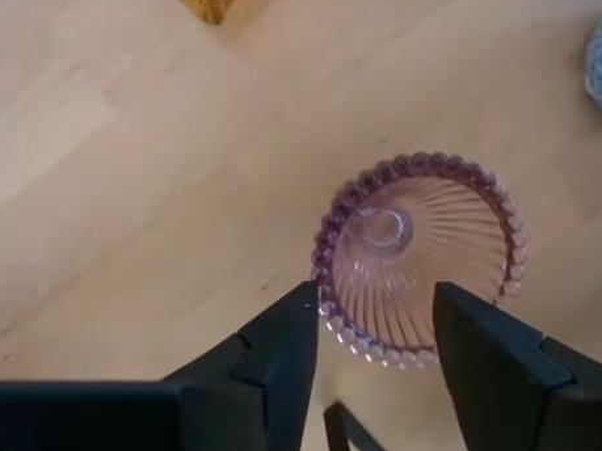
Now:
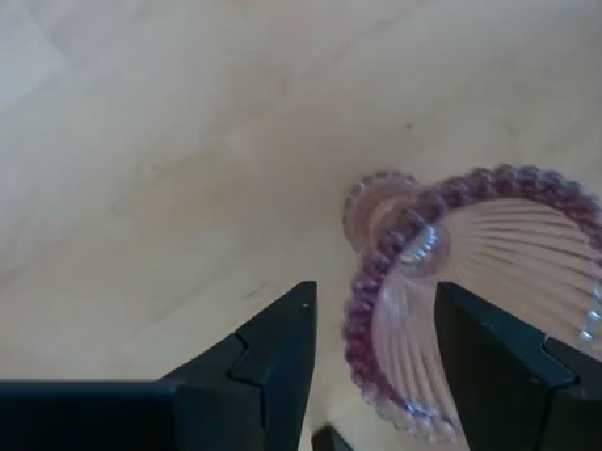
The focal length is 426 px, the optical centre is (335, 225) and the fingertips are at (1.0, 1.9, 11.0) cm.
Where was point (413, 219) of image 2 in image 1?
[357, 191]
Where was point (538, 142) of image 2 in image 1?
[494, 146]
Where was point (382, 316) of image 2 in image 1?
[353, 281]
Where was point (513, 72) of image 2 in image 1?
[466, 90]
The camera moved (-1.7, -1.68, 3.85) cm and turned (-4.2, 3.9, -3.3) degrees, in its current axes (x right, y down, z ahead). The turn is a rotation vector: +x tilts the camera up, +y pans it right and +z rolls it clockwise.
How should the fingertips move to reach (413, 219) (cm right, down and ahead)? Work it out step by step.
In image 1: (357, 191)
Lens distortion: small
Corrected for the turn = (357, 191) rotated by (4.2, -3.9, 3.3) degrees = (331, 160)
Disparity in x = 331 - 413 = -82 px
Pixels from centre = 331 - 335 = -4 px
Depth = (focal length * move right - pixels from centre * move ahead) / disparity = (426 * (-1.7) - (-4) * 3.85) / (-82) = (-724.2 - (-15.4)) / (-82) = -708.8 / (-82) = 8.6 cm
Right of the camera = (x - centre x) * depth / focal length = (413 - 335) * 8.6 / 426 = 1.6 cm
Down from the camera = (y - centre y) * depth / focal length = (219 - 225) * 8.6 / 426 = -0.1 cm
Offset = (right, down, depth) - fingertips = (1.6, -0.1, 8.6) - (1.0, 1.9, 11.0) = (0.6, -2.0, -2.4) cm
Would the fingertips close on that exact spot? no
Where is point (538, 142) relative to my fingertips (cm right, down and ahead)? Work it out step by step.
In image 1: (494, 146)
Lens distortion: small
Corrected for the turn = (494, 146) rotated by (4.2, -3.9, 3.3) degrees = (469, 124)
Disparity in x = 469 - 538 = -69 px
Pixels from centre = 469 - 335 = 134 px
Depth = (focal length * move right - pixels from centre * move ahead) / disparity = (426 * (-1.7) - 134 * 3.85) / (-69) = (-724.2 - 515.9) / (-69) = -1240.1 / (-69) = 18.0 cm
Right of the camera = (x - centre x) * depth / focal length = (538 - 335) * 18.0 / 426 = 8.6 cm
Down from the camera = (y - centre y) * depth / focal length = (142 - 225) * 18.0 / 426 = -3.5 cm
Offset = (right, down, depth) - fingertips = (8.6, -3.5, 18.0) - (1.0, 1.9, 11.0) = (7.6, -5.4, 7.0) cm
Would the fingertips close on that exact spot? no
